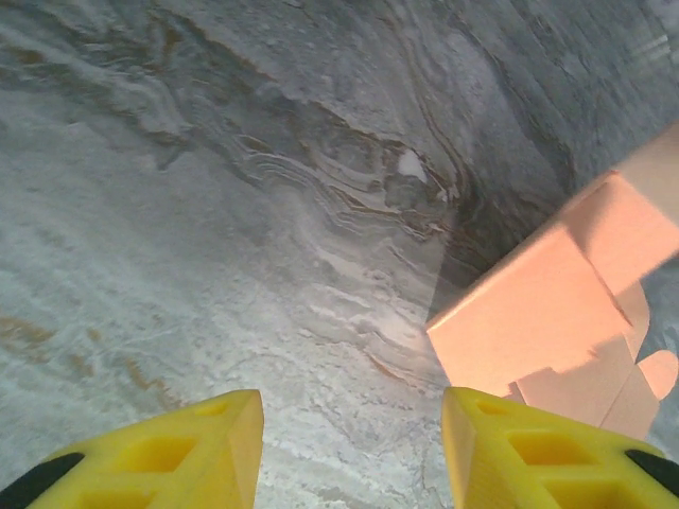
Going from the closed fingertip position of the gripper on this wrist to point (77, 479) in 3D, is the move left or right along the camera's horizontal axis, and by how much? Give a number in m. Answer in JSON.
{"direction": "left", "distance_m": 0.039}

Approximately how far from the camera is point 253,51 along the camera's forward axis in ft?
0.615

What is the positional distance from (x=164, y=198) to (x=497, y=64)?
277 mm

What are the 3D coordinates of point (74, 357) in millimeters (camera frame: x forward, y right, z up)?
(126, -83, -32)

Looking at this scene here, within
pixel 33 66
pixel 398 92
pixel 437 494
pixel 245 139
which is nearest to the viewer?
pixel 33 66

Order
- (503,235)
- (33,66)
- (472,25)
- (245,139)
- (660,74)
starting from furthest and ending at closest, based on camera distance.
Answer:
(660,74), (472,25), (503,235), (245,139), (33,66)

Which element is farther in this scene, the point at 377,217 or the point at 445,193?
the point at 445,193

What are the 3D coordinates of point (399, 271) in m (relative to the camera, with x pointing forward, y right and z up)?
(0.213, 0.028, -0.009)

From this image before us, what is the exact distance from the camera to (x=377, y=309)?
0.200m

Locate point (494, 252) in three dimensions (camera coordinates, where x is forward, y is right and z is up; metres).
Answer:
(0.266, 0.096, 0.001)

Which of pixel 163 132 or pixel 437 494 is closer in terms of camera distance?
pixel 163 132

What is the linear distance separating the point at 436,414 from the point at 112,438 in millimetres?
172

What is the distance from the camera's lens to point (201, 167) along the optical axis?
0.534 feet

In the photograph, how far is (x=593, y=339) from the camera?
17.0 centimetres

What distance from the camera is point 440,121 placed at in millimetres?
260

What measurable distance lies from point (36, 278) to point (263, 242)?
0.077 meters

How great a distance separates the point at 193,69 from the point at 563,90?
1.140ft

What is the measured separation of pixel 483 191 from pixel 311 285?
5.88 inches

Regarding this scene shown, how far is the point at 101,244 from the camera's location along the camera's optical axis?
13.7 centimetres

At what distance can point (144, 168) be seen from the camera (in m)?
0.150

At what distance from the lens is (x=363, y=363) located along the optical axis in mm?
189

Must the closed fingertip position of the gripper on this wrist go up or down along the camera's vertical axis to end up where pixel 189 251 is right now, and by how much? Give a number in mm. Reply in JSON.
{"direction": "up", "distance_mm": 36}

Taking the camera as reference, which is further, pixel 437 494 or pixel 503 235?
pixel 503 235

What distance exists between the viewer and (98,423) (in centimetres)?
12.7

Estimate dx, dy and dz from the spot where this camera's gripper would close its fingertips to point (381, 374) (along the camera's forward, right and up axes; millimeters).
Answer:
(101, 16, -21)

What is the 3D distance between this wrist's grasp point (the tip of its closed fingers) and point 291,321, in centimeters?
8.3

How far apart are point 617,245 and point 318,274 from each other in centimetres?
12.1
